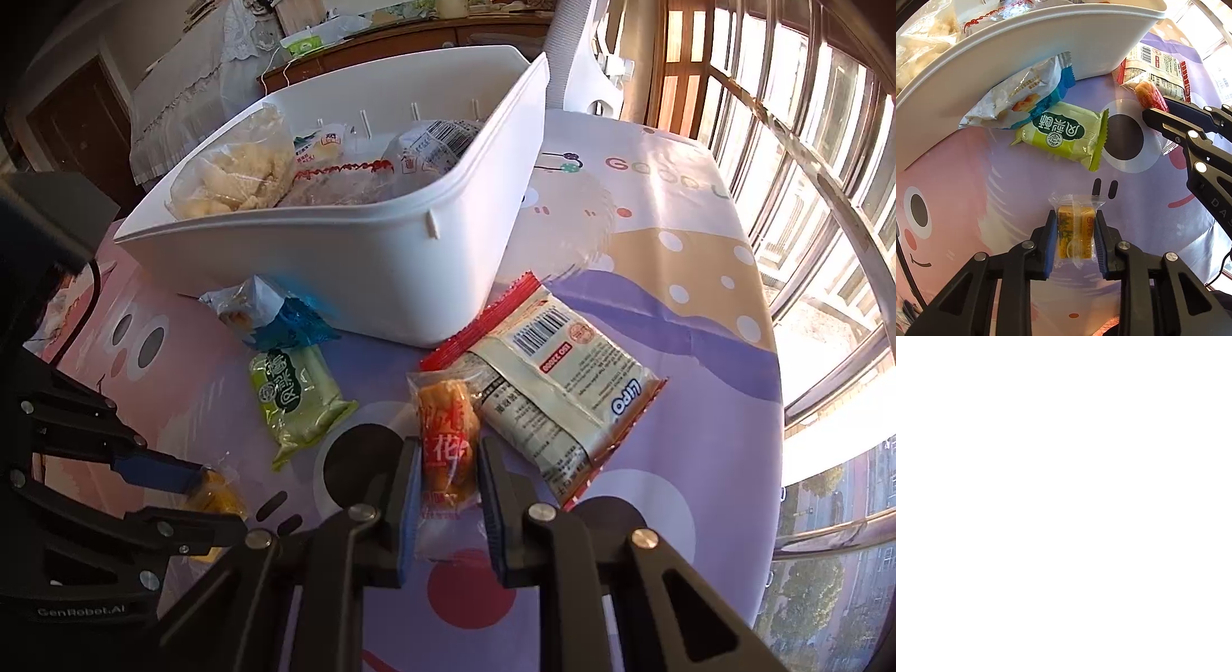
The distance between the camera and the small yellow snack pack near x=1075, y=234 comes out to 11.1 cm.
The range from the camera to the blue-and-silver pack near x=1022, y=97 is 7.7 cm.
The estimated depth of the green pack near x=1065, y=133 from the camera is 11.2 cm.
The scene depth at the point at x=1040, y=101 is 9.0 cm.
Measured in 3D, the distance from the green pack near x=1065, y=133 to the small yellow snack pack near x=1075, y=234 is 7.4 cm.
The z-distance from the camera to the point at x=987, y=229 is 13.0 cm.
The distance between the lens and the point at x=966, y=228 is 13.0 cm.
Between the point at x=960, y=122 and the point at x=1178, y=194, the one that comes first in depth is the point at x=960, y=122.
